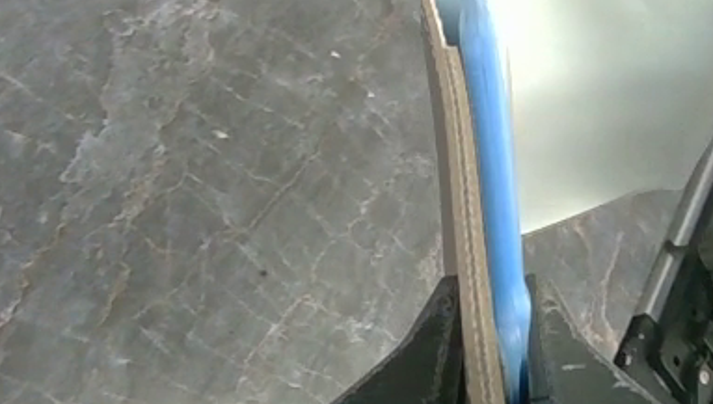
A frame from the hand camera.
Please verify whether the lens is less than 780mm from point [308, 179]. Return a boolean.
True
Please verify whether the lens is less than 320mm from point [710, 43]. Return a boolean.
True
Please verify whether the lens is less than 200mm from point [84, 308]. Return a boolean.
False
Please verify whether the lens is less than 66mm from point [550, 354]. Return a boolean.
False
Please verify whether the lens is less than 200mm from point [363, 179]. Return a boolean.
False
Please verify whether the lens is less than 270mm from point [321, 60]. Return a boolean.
False
